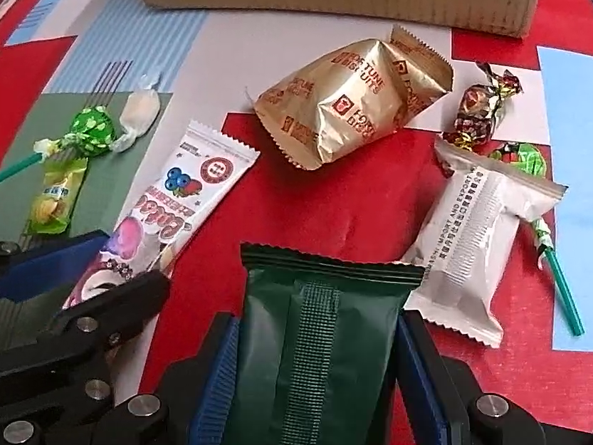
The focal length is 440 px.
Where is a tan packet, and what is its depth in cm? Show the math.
Position in the image: (352, 97)
Opposite edges: (270, 135), (440, 55)
Span in pixels = √((440 − 270)² + (135 − 55)²) = 188 px
Real span ≈ 7.5 cm
Depth = focal length × real span ÷ span in pixels = 440 × 7.5 ÷ 188 = 17.6 cm
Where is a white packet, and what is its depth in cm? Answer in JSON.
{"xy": [209, 161], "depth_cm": 18.9}
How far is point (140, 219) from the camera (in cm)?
17.3
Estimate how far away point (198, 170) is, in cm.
18.7
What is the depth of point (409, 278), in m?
0.120
